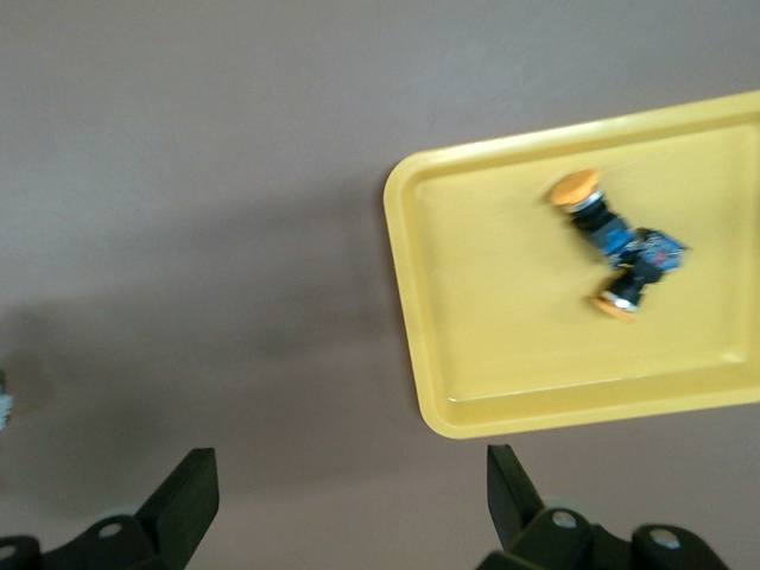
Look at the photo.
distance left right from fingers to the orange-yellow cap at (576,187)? Maybe 16.1 cm to the right.
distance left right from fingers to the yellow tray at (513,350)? Maybe 13.6 cm to the right.
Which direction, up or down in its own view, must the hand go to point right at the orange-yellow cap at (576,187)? Move up in the image.
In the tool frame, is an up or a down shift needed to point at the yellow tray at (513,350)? It's down.
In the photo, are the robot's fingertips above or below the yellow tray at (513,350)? The robot's fingertips appear below the yellow tray at (513,350) in the photo.
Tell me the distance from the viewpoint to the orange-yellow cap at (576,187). Roughly 34.9 cm.
